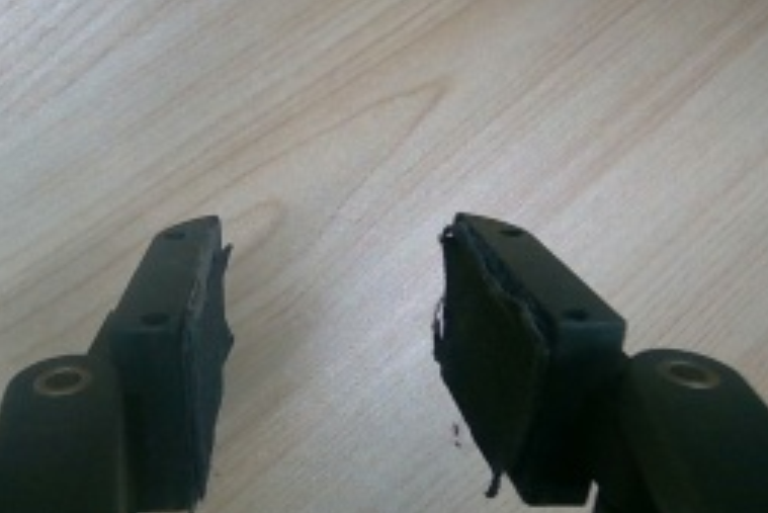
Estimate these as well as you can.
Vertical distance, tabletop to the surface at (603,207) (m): 0.000
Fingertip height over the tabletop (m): 0.037
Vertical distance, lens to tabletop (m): 0.145
